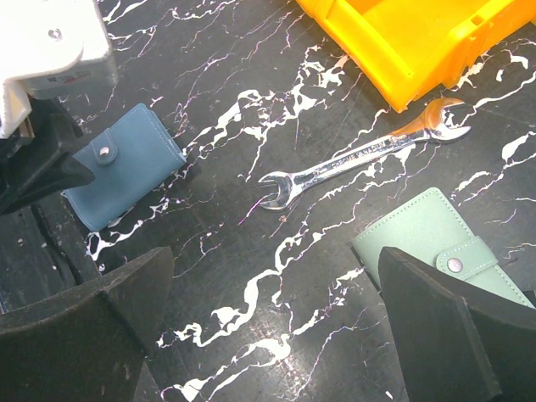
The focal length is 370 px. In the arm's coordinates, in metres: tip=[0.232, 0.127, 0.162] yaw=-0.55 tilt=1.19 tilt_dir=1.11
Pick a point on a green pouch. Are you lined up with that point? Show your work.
Green pouch: at (425, 228)
Going straight down, the gripper lands at: (306, 285)
Offset right in the picture ~ 0.088 m
Offset up in the picture ~ 0.033 m
Picture right, in the arm's axes = (cos(yaw), sin(yaw)) = (cos(-0.55), sin(-0.55)) = (0.853, -0.523)
Picture up, in the arm's axes = (-sin(yaw), cos(yaw)) = (0.523, 0.853)
Move = offset right * picture right + offset up * picture up = 0.088 * (0.853, -0.523) + 0.033 * (0.523, 0.853) = (0.092, -0.018) m
Target = tip + move = (0.232, 0.127) + (0.092, -0.018) = (0.324, 0.109) m
Length of the move = sqrt(0.092**2 + (-0.018)**2) = 0.094 m
Lined up (within 0.02 m)? 0.094 >= 0.02, so no
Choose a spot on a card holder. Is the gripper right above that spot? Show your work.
Card holder: at (132, 156)
Going straight down, the gripper lands at: (306, 285)
Offset right in the picture ~ -0.148 m
Offset up in the picture ~ 0.113 m
Picture right, in the arm's axes = (cos(yaw), sin(yaw)) = (cos(-0.55), sin(-0.55)) = (0.853, -0.523)
Picture up, in the arm's axes = (-sin(yaw), cos(yaw)) = (0.523, 0.853)
Move = offset right * picture right + offset up * picture up = -0.148 * (0.853, -0.523) + 0.113 * (0.523, 0.853) = (-0.067, 0.174) m
Target = tip + move = (0.232, 0.127) + (-0.067, 0.174) = (0.165, 0.301) m
Length of the move = sqrt((-0.067)**2 + 0.174**2) = 0.186 m
Lined up (within 0.02 m)? 0.186 >= 0.02, so no
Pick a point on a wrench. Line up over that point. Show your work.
Wrench: at (430, 129)
Going straight down, the gripper lands at: (306, 285)
Offset right in the picture ~ 0.106 m
Offset up in the picture ~ 0.120 m
Picture right, in the arm's axes = (cos(yaw), sin(yaw)) = (cos(-0.55), sin(-0.55)) = (0.853, -0.523)
Picture up, in the arm's axes = (-sin(yaw), cos(yaw)) = (0.523, 0.853)
Move = offset right * picture right + offset up * picture up = 0.106 * (0.853, -0.523) + 0.120 * (0.523, 0.853) = (0.153, 0.047) m
Target = tip + move = (0.232, 0.127) + (0.153, 0.047) = (0.385, 0.174) m
Length of the move = sqrt(0.153**2 + 0.047**2) = 0.160 m
Lined up before the move (within 0.02 m)? 0.160 >= 0.02, so no
